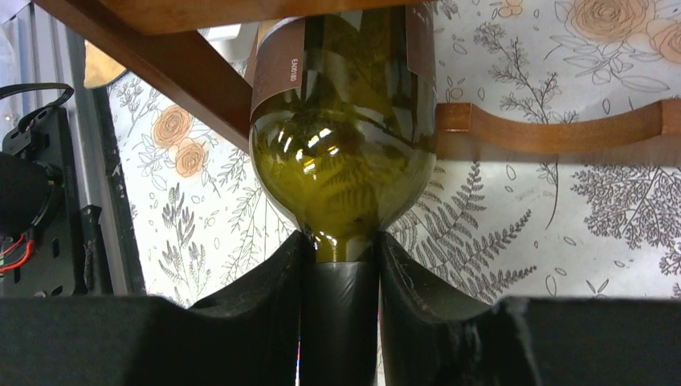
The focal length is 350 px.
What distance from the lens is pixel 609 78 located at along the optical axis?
18.4 centimetres

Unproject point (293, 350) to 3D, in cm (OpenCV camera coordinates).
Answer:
(-1.6, 4.8, 11.0)

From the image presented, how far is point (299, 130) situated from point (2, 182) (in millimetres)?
273

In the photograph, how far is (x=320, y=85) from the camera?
0.11 metres

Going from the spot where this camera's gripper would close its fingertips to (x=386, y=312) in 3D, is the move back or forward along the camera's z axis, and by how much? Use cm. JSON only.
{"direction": "back", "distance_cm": 3.4}

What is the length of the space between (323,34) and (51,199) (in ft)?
0.93

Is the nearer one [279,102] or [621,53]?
[279,102]

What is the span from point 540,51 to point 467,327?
0.695 feet

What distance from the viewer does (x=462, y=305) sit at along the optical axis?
0.07m

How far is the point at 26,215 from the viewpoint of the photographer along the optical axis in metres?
0.27

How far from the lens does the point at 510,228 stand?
0.18m

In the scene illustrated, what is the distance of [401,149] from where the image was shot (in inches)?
4.54

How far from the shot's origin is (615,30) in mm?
191

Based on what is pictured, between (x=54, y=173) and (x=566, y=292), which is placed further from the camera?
(x=54, y=173)

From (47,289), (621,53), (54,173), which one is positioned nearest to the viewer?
(621,53)

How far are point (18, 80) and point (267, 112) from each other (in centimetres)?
42.8

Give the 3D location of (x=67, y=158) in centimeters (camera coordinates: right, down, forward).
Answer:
(-24.1, -3.3, 30.0)

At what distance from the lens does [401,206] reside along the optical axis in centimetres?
12.3

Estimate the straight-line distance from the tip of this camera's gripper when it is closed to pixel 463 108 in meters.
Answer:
0.08

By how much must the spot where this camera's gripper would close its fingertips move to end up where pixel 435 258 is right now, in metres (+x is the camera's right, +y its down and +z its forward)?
(0.049, 0.014, 0.035)

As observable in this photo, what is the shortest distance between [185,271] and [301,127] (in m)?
0.17

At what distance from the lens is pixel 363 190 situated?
0.11 meters

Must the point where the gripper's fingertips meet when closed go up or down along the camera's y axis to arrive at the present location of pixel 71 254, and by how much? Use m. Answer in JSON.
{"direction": "down", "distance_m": 0.025}

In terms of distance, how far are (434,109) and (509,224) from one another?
0.08 meters

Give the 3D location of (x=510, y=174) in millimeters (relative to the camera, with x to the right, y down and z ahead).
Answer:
(89, -12, 185)

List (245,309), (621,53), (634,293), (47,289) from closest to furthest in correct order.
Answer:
1. (245,309)
2. (634,293)
3. (621,53)
4. (47,289)

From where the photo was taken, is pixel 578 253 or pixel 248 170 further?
pixel 248 170
